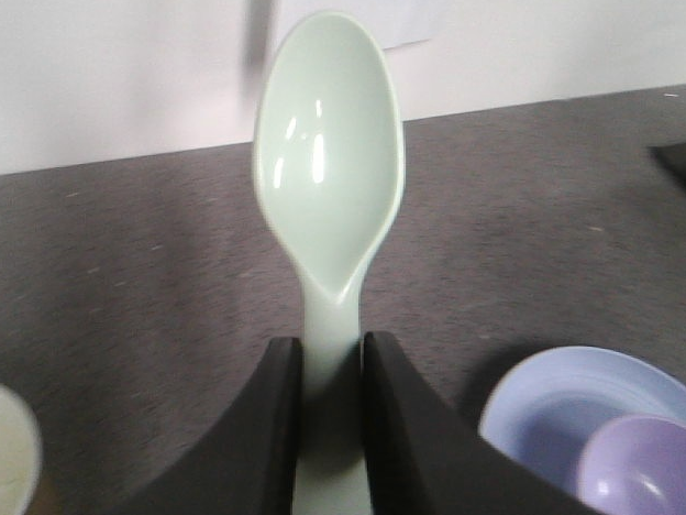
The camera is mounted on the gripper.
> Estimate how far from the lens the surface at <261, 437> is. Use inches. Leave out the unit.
3.1
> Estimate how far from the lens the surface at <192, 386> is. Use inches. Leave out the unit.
15.1
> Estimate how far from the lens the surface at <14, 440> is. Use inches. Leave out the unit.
10.8
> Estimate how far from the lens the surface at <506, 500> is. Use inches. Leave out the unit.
2.5
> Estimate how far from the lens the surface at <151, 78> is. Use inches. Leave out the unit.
17.6
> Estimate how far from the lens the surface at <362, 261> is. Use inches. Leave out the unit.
4.8
